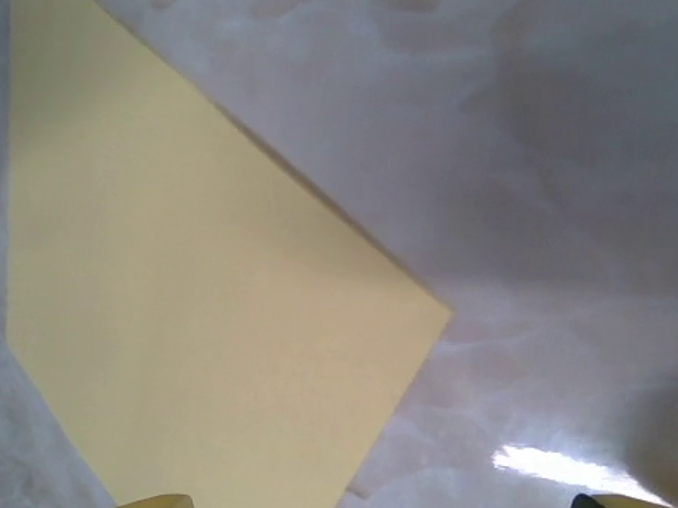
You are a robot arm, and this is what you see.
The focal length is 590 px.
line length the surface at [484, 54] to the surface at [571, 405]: 2.5 in
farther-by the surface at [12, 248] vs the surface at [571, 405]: 6.6 in
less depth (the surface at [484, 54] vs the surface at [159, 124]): the surface at [484, 54]
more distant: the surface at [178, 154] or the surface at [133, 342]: the surface at [133, 342]
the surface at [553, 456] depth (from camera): 4.1 in
